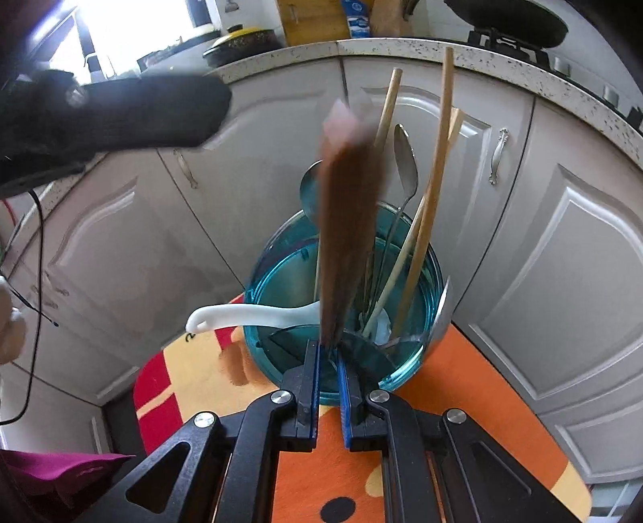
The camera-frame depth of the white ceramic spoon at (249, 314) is 13.2 centimeters.
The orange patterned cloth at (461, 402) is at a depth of 19.4 centimeters.
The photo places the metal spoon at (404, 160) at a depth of 11.9 centimeters.
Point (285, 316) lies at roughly 15.4 centimeters from the camera.
